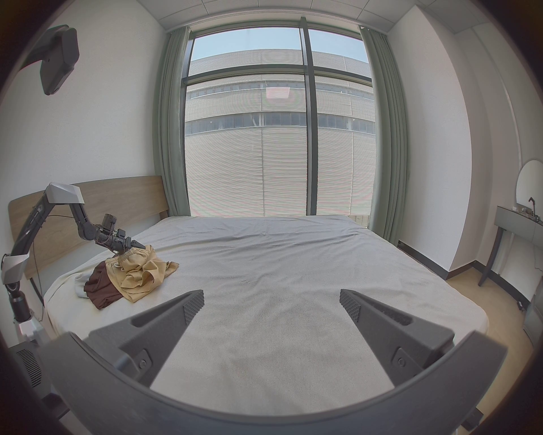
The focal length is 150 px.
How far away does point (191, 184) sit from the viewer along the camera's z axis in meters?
1.54

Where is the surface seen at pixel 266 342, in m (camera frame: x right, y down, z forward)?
(-0.011, 0.313, 0.299)

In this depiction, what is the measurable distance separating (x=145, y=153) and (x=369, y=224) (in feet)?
8.32

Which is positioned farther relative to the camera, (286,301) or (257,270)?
(257,270)

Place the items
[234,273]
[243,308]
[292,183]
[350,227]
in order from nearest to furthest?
[243,308] → [234,273] → [350,227] → [292,183]

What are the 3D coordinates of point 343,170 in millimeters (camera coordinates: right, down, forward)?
(778, -500, 1433)

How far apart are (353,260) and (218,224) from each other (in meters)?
1.07

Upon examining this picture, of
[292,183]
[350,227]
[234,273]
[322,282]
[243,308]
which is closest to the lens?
[243,308]

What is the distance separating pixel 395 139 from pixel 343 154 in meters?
0.64

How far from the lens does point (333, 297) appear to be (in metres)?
0.43

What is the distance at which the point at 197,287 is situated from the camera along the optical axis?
19.32 inches

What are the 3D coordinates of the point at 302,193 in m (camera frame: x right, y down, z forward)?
(0.351, -0.265, 1.603)

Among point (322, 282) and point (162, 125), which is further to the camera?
point (162, 125)

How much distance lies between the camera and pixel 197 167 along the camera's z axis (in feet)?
4.92

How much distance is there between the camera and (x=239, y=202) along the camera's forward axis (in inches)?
63.50

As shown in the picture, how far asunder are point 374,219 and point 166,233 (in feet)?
6.54

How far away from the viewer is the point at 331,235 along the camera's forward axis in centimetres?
96.5

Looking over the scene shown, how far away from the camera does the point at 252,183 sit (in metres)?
1.56

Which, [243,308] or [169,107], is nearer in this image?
[243,308]

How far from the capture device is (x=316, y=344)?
11.04 inches

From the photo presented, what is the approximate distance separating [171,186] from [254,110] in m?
1.22

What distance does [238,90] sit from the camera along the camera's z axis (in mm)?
1297

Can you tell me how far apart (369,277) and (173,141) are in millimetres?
1896
